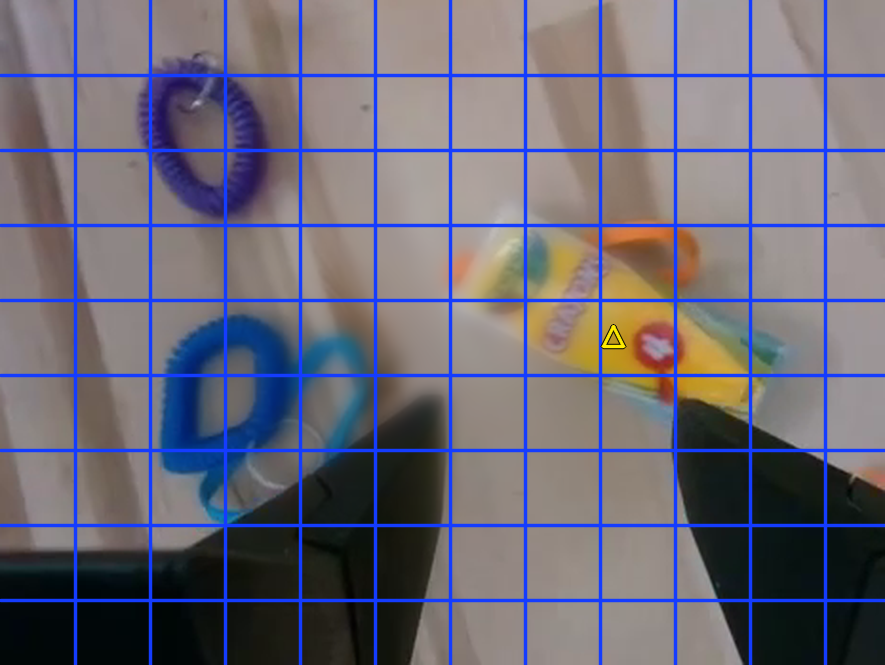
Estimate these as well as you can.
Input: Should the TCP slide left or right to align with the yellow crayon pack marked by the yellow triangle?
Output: right
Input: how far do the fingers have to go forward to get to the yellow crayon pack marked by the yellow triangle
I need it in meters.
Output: 0.078
